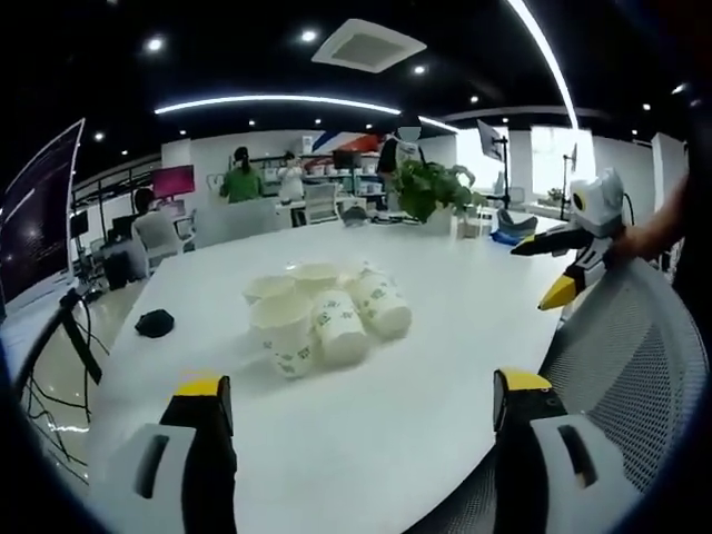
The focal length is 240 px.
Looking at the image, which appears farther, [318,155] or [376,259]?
[318,155]

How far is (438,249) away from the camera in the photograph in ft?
2.33

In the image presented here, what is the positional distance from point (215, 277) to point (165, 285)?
0.644 feet

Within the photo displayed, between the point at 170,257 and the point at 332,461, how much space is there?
3.850 feet

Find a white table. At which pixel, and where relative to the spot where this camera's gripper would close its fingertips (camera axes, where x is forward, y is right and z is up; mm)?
(367, 411), offset (82, 9, -95)

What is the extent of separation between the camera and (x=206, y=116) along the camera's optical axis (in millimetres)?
3034

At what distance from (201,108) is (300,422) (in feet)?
15.67

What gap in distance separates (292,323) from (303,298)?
0.05 m

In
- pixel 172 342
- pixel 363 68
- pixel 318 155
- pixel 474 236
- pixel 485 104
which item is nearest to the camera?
pixel 172 342

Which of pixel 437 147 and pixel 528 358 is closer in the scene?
pixel 528 358

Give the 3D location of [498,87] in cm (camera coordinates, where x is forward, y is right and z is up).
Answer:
(286.9, 256.5, 334.5)

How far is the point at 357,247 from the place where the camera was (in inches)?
30.61

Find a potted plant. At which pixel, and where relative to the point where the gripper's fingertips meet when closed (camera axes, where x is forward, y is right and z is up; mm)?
[428,189], offset (677, 247, 329)

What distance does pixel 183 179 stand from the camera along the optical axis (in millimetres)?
2047

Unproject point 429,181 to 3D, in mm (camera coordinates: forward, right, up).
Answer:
(811, 254, 314)

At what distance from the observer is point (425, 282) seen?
49.2 centimetres

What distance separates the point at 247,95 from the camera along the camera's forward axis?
2.69 metres

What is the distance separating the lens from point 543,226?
42.22 inches

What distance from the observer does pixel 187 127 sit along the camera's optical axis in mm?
2956
